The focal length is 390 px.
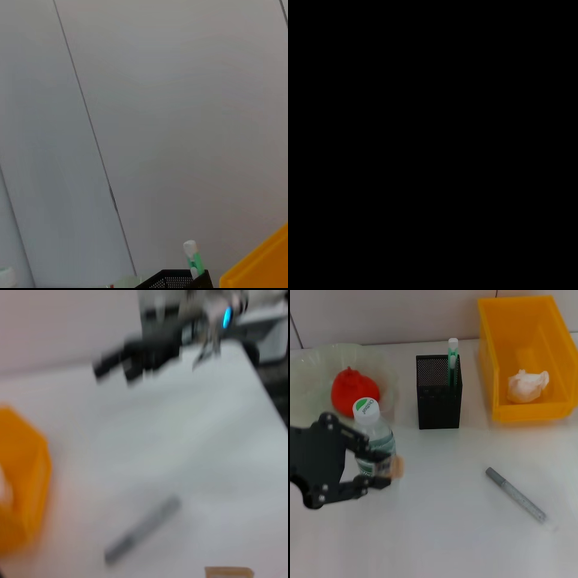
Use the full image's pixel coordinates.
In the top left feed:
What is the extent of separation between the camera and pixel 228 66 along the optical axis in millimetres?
554

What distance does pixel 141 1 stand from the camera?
630 millimetres

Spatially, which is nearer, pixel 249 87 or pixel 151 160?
pixel 249 87

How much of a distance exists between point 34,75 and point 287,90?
0.548 m

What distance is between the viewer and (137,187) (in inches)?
27.91

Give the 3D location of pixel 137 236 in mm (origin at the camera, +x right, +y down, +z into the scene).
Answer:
(-12, 173, 730)

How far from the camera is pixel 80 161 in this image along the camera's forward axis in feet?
2.636

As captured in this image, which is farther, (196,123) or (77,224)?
(77,224)

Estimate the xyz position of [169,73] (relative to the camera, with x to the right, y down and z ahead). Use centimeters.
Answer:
(4.1, -11.1, 61.9)

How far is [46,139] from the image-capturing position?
0.867 meters

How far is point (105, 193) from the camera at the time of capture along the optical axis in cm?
77.0

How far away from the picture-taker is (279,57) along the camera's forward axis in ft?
1.662

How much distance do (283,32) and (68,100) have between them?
1.464 feet

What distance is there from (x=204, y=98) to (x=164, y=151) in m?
0.120

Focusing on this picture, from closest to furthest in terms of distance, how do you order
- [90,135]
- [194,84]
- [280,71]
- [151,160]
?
[280,71]
[194,84]
[151,160]
[90,135]

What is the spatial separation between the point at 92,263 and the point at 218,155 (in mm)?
413

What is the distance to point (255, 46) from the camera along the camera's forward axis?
1.721 feet
